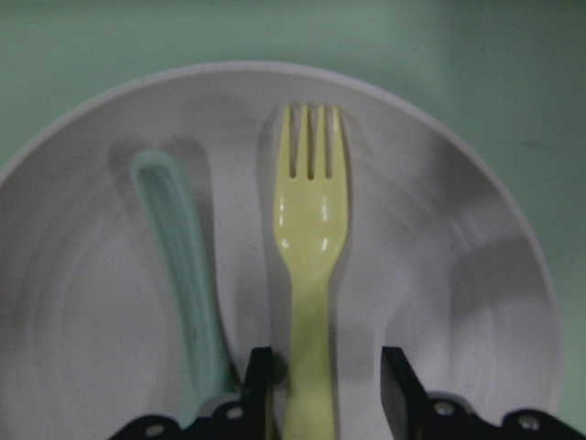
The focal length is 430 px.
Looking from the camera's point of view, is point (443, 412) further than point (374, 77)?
No

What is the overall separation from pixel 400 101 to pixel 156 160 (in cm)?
7.7

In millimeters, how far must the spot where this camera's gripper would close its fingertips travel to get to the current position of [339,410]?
15

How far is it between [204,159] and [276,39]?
0.154 ft

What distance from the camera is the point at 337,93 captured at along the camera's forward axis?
0.127 m

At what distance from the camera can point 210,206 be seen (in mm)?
148

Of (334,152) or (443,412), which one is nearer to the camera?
(443,412)

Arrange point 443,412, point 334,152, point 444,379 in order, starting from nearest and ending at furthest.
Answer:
point 443,412
point 334,152
point 444,379

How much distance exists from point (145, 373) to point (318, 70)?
121 mm

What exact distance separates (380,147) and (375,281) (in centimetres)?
4.9

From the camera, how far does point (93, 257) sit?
148mm

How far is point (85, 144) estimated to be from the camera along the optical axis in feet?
0.426

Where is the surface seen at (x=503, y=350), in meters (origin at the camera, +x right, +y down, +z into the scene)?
(0.076, 0.047, 0.154)

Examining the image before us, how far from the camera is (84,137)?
128 mm

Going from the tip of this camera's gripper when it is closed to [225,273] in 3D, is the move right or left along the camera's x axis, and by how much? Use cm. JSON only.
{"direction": "left", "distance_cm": 3.7}

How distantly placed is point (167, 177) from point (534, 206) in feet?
0.431

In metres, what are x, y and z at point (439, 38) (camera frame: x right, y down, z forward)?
(0.050, -0.063, 0.146)

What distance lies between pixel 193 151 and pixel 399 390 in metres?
0.100

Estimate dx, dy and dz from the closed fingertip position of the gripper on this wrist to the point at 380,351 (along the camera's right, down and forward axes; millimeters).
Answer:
(20, -9, -2)

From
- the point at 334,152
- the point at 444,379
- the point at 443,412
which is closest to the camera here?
the point at 443,412

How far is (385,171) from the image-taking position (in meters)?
0.144

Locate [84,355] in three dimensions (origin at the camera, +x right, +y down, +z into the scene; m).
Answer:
(-0.076, 0.048, 0.153)

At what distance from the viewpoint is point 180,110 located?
5.20 inches

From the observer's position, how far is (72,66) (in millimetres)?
142

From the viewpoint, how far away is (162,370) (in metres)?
0.156
